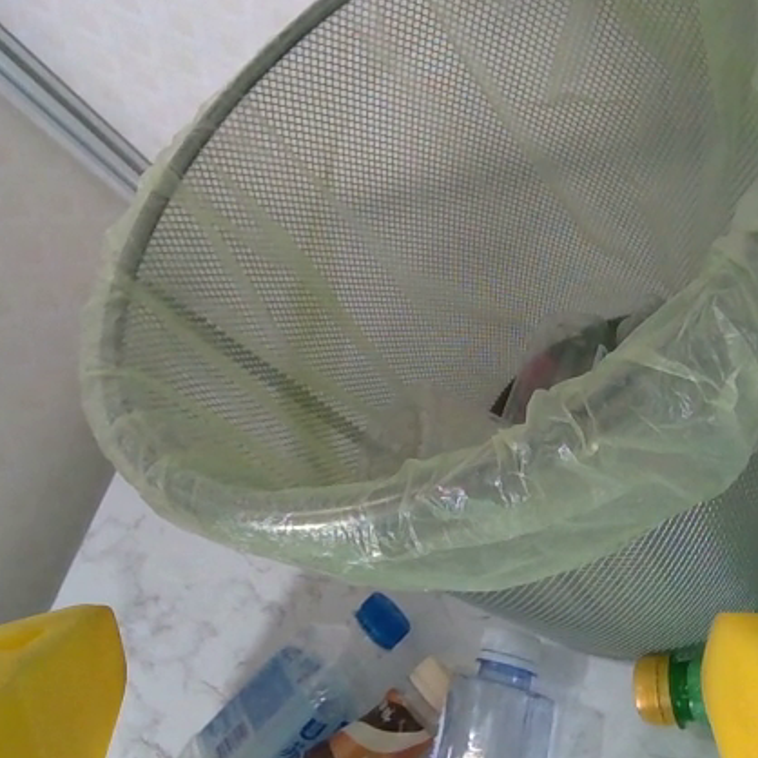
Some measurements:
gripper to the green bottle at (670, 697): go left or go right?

The green bottle at (670, 697)? right.

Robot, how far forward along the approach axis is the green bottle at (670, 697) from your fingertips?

Approximately 16.2 cm.

